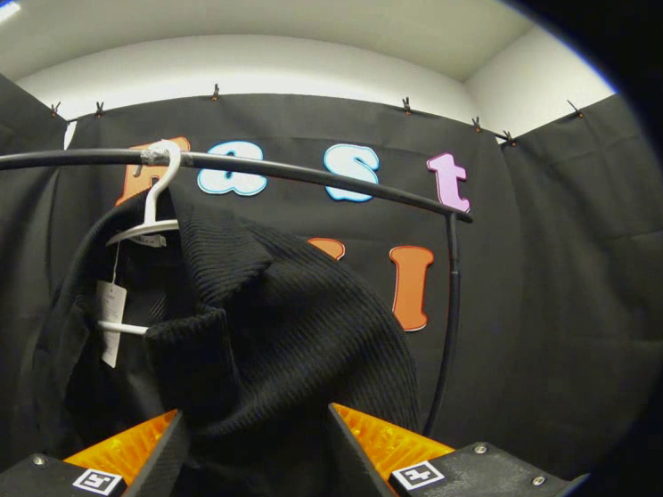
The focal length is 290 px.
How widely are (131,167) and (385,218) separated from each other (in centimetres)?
102.7

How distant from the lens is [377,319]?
0.177m

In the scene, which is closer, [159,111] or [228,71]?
[159,111]

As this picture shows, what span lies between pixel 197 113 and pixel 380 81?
1.126m

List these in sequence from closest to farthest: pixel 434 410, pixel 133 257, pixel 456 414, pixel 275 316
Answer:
pixel 275 316 → pixel 133 257 → pixel 434 410 → pixel 456 414

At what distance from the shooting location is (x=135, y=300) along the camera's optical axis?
0.229 meters

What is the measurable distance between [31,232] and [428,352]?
1670 mm

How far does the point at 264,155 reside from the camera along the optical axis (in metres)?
1.018

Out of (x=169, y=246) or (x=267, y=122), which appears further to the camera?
(x=267, y=122)

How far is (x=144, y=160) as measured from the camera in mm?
229

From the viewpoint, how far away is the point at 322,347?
0.536 ft

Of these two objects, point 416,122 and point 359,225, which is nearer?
point 359,225

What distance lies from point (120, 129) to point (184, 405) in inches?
55.65

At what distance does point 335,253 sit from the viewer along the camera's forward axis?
95.2 cm

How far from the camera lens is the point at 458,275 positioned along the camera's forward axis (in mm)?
444

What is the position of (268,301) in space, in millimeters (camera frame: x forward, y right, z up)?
(167, -38, -37)

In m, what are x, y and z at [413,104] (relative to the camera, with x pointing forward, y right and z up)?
(1.403, 0.534, 0.931)

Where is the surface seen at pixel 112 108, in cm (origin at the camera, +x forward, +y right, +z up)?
(102.5, -108.2, 94.1)

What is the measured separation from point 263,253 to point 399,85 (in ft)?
6.114

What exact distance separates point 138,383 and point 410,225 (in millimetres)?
1016

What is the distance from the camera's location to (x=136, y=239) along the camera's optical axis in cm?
23.4

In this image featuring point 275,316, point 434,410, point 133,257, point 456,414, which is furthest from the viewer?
point 456,414

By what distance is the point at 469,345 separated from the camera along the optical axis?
100.3 cm
